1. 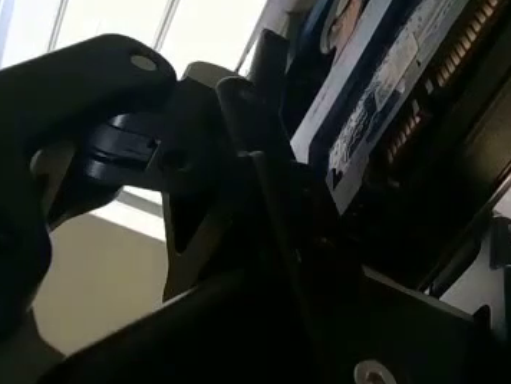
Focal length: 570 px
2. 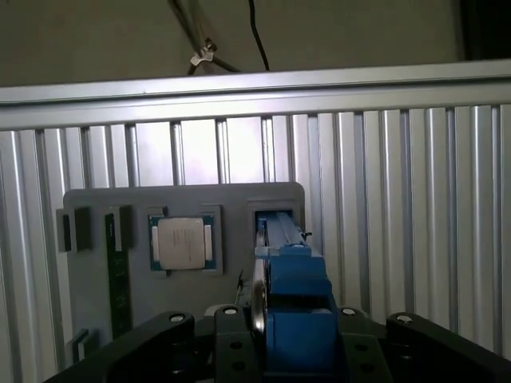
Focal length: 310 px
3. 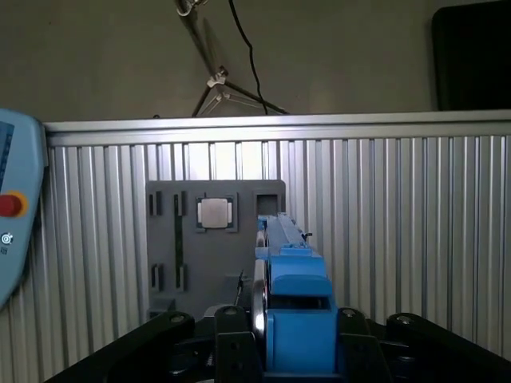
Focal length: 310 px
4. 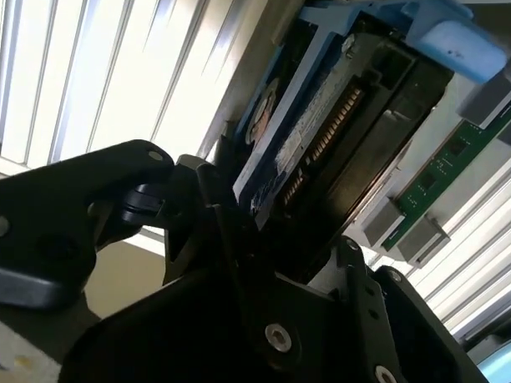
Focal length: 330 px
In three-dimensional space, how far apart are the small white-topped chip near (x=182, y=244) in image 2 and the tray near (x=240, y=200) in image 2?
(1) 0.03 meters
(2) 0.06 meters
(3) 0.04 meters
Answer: (2) 0.06 meters
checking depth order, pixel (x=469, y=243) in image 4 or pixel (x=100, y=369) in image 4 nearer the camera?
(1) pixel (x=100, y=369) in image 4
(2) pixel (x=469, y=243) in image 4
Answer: (1) pixel (x=100, y=369) in image 4
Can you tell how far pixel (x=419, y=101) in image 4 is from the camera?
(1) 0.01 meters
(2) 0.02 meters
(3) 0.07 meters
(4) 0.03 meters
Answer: (3) 0.07 meters
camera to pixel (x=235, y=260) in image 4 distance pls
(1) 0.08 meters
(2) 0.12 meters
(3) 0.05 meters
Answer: (1) 0.08 meters
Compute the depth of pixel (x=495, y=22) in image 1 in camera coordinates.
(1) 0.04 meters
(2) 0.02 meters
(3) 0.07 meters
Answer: (3) 0.07 meters
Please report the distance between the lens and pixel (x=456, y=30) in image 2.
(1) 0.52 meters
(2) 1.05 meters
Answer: (2) 1.05 meters
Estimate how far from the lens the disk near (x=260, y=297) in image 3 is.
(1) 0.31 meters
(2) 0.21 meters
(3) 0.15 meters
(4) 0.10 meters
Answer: (4) 0.10 meters
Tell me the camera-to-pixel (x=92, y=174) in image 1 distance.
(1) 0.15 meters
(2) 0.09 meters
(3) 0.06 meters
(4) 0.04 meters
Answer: (2) 0.09 meters
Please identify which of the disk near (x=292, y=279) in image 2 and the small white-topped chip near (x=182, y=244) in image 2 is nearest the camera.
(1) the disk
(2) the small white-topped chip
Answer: (1) the disk
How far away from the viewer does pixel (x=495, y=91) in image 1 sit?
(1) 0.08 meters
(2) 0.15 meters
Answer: (1) 0.08 meters
